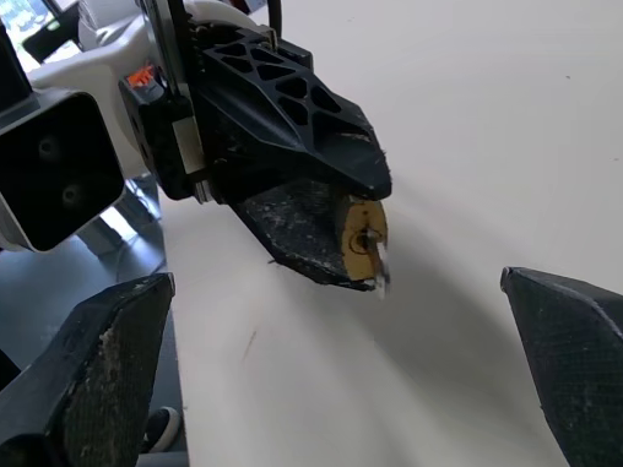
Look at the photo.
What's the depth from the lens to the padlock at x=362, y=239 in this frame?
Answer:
13.1 cm.
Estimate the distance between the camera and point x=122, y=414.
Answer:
7.1 cm.
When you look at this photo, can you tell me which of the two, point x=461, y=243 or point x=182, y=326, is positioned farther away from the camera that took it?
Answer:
Point x=182, y=326.
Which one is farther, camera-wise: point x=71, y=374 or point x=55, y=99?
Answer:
Point x=55, y=99.
